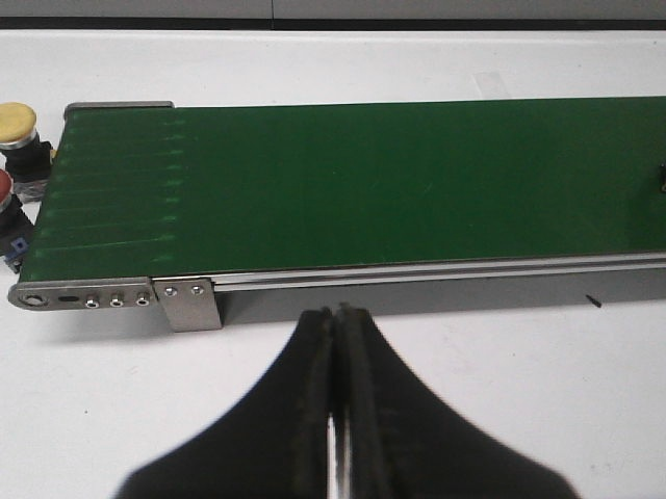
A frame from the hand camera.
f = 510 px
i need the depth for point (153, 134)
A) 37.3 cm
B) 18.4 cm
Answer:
A) 37.3 cm
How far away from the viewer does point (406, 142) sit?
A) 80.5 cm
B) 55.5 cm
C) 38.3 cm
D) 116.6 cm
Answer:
C) 38.3 cm
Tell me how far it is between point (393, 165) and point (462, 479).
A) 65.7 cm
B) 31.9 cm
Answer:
B) 31.9 cm
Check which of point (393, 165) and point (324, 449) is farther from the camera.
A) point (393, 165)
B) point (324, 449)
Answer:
A) point (393, 165)
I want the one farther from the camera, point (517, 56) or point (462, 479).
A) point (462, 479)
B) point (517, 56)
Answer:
B) point (517, 56)
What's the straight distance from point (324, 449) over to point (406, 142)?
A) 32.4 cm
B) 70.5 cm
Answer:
A) 32.4 cm
